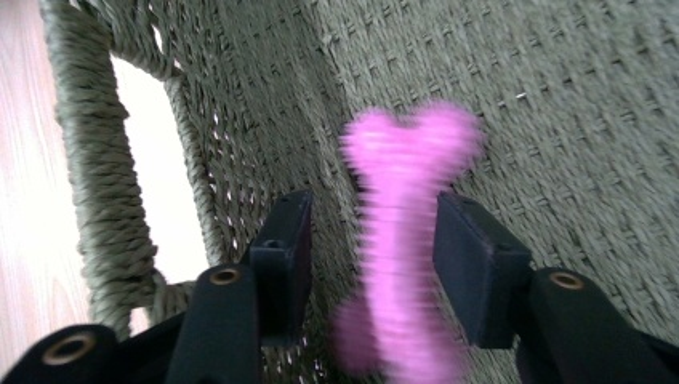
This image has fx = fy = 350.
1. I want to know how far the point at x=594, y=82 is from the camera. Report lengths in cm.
16.2
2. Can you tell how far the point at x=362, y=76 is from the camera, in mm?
191
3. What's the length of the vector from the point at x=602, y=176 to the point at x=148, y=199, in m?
0.255
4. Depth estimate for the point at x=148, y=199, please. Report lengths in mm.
228
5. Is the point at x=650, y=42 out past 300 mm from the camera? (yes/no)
No.
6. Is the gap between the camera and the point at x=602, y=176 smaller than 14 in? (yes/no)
Yes.
